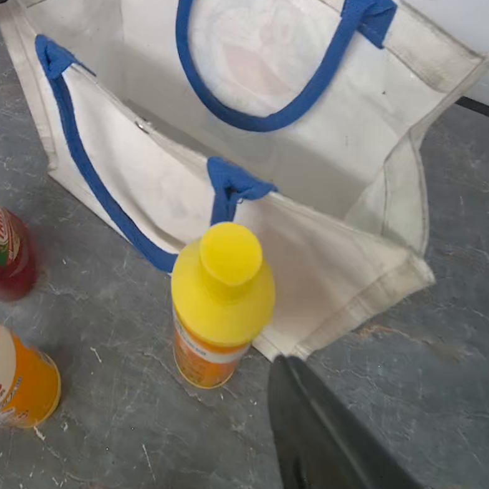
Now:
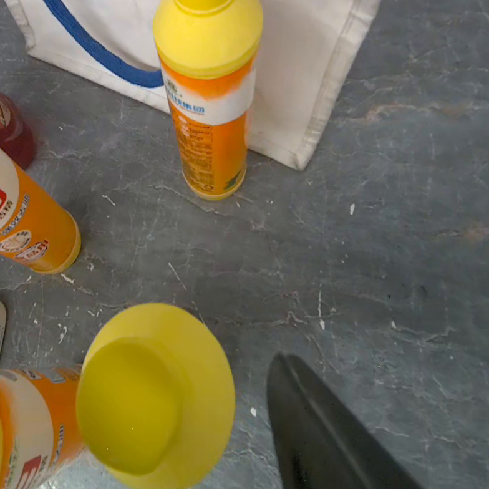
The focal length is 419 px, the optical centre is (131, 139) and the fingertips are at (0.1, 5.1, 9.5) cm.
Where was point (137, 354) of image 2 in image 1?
out of view
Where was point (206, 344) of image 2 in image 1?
out of view
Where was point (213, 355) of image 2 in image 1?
out of view
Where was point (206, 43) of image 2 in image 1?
[220, 323]
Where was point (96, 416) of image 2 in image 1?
out of view
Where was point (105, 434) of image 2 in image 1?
out of view
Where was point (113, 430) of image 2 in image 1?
out of view
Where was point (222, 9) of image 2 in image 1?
[238, 301]
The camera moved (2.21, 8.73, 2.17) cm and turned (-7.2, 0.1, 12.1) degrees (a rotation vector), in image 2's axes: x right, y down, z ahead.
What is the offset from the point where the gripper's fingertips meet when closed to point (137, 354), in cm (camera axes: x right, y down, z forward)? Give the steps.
In image 1: out of view, so can't triangulate
Depth by eye ≈ 11.8 cm
Right of the camera ≈ 0.2 cm
Down from the camera ≈ 5.7 cm
Offset = (right, down, depth) - fingertips = (0.2, 5.7, 11.8) - (0.1, 5.1, 9.5) = (0.1, 0.6, 2.3) cm
Between the fingers? no
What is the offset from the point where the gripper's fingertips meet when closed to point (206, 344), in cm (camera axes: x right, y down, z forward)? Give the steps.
In image 1: out of view, so can't triangulate
Depth by eye ≈ 13.9 cm
Right of the camera ≈ 2.5 cm
Down from the camera ≈ 6.4 cm
Offset = (right, down, depth) - fingertips = (2.5, 6.4, 13.9) - (0.1, 5.1, 9.5) = (2.4, 1.3, 4.4) cm
Between the fingers? no
